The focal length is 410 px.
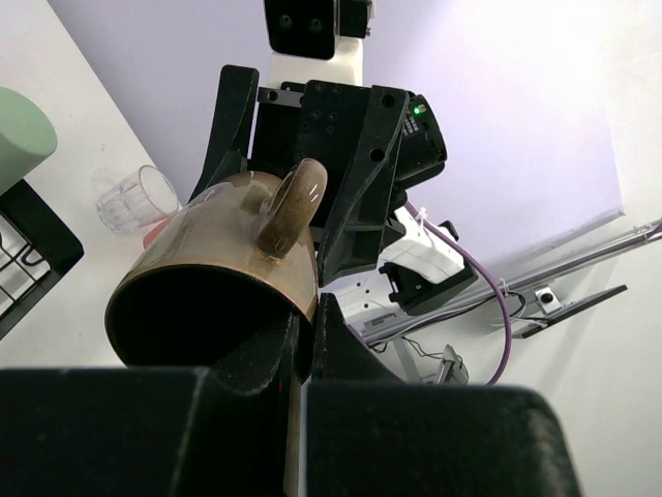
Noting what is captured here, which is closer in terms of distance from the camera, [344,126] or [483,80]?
[344,126]

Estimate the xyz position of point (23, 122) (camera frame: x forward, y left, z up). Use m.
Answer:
(0.328, 0.251, 0.105)

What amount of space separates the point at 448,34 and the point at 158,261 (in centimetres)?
81.3

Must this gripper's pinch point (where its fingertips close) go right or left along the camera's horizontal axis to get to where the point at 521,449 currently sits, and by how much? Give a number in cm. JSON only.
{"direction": "right", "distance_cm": 2.0}

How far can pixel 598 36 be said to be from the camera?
763 millimetres

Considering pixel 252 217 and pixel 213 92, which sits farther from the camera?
pixel 213 92

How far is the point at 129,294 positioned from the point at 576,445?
4.900 ft

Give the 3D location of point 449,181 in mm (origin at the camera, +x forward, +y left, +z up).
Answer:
(868, -258, 149)

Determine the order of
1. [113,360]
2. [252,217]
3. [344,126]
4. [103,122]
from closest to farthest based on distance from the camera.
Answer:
[252,217] → [344,126] → [113,360] → [103,122]

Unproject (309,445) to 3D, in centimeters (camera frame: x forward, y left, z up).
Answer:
(3.0, 0.1, -1.5)

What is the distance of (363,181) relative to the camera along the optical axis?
196 mm

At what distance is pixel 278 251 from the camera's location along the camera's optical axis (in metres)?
0.119

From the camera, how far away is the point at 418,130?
29.7 cm

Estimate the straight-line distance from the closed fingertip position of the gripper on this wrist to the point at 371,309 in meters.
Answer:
0.465

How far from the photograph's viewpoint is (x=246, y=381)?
2.80 inches

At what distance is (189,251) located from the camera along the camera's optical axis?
0.114 m

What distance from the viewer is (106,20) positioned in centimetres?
74.6

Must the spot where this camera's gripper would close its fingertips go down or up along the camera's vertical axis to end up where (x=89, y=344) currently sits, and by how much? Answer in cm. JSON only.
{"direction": "down", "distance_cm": 9.5}

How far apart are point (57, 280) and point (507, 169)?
0.824m

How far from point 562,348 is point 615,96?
65.0cm

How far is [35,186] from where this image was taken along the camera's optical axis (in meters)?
0.508

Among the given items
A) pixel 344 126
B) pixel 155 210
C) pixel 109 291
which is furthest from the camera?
pixel 155 210

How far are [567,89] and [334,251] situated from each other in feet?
2.743

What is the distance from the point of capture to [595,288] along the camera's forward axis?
102.4cm

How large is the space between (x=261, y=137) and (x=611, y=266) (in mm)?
1064

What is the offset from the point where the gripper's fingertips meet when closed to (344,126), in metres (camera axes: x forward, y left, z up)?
(0.071, -0.014, 0.085)
